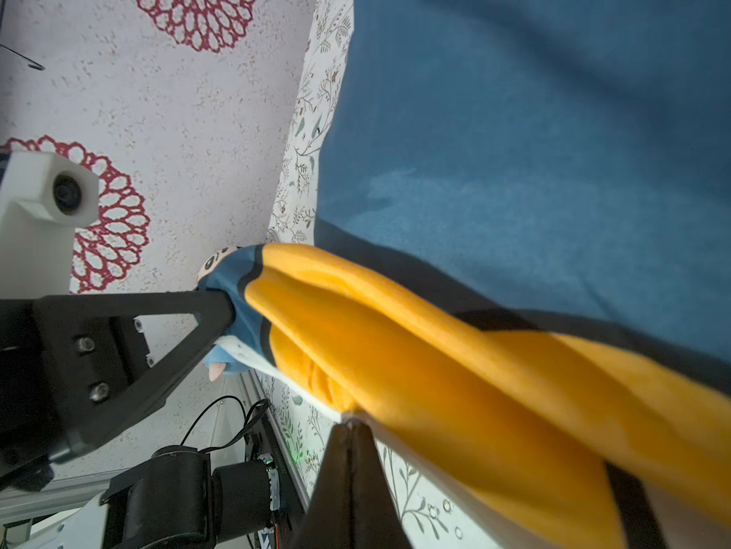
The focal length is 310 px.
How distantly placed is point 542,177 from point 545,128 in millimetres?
13

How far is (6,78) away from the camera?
354 millimetres

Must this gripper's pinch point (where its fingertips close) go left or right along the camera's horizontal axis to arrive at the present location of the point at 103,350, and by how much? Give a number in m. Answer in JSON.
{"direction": "left", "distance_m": 0.110}

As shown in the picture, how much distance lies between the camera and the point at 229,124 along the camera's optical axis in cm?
49.3

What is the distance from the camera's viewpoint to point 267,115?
20.33 inches

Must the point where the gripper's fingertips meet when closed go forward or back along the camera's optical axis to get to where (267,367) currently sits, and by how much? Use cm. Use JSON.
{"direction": "forward", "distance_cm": 4.7}

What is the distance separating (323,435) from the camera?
0.298m

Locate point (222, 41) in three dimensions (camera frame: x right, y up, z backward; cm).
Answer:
(-22.0, 33.4, -45.5)

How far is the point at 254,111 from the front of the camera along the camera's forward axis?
505 millimetres

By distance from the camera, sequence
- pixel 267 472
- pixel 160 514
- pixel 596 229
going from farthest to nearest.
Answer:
pixel 267 472 > pixel 160 514 > pixel 596 229

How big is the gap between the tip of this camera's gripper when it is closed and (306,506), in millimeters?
265

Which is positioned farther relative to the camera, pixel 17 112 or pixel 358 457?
pixel 17 112

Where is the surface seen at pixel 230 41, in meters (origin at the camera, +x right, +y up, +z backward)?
(-0.210, 0.337, -0.460)

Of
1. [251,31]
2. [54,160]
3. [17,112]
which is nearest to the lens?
[54,160]

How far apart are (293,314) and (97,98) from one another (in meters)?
0.503

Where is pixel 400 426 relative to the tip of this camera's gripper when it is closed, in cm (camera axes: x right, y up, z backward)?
(1.5, 0.5, -0.2)

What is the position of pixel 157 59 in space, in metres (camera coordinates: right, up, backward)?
(-0.300, 0.288, -0.422)

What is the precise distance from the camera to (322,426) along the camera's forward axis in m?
0.300

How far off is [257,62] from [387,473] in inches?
22.01

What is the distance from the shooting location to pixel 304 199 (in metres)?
0.422

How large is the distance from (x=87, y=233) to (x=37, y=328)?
1.458 ft

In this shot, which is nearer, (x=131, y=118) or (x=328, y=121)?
(x=328, y=121)

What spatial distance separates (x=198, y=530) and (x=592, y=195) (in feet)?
1.122

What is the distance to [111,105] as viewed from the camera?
412mm

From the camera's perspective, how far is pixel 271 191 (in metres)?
0.560

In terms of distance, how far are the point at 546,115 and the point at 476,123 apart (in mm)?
20

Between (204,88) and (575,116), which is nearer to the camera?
(575,116)
